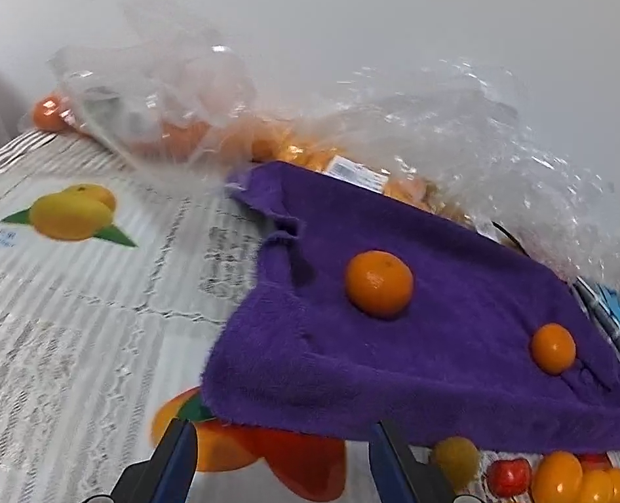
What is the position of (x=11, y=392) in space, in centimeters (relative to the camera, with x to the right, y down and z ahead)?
(-11.6, 5.0, 11.8)

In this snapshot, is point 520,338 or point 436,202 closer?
point 520,338

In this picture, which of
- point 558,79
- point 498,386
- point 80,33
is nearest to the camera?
point 498,386

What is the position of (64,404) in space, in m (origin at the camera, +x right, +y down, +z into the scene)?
(-0.094, 0.055, 0.125)

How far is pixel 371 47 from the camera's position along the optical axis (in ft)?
1.40

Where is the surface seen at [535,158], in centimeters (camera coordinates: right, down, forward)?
(29.6, -13.5, 46.6)

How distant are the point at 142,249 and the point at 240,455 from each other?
135 millimetres

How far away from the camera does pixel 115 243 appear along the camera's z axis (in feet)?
0.71

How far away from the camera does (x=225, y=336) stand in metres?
0.14

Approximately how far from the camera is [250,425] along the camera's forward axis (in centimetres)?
14.9

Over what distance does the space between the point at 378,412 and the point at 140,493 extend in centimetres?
11.3

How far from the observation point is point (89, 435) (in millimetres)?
120

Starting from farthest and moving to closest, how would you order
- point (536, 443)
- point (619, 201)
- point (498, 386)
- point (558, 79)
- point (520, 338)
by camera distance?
point (619, 201)
point (558, 79)
point (520, 338)
point (498, 386)
point (536, 443)

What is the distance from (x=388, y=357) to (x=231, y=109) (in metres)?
0.18

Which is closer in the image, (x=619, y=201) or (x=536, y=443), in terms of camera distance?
(x=536, y=443)

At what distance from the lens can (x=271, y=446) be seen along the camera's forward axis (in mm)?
147

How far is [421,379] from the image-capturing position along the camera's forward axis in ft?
0.52

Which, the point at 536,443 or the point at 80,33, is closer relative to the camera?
the point at 536,443

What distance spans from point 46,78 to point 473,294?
538 mm

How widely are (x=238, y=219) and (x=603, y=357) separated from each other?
1.135ft

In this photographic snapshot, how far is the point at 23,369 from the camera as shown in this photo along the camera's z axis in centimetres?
12.8

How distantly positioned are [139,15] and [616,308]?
579 mm

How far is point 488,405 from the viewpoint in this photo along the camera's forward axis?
0.554 feet
